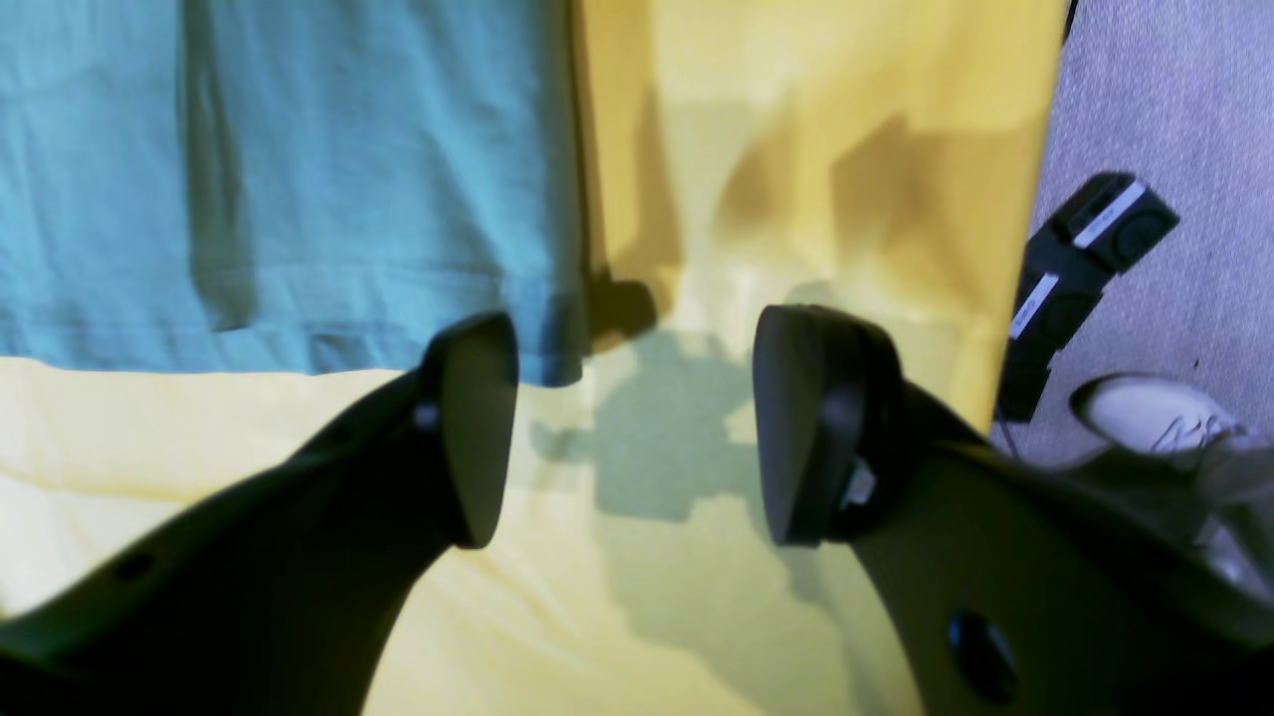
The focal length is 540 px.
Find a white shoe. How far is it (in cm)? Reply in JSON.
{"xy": [1156, 417], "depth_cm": 77.7}
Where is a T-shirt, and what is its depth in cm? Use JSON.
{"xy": [280, 179], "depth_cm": 15.5}
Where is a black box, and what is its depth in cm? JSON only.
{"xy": [1085, 268], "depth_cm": 75.6}
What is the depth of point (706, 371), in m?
0.155
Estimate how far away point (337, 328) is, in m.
0.166
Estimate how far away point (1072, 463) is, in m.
0.909
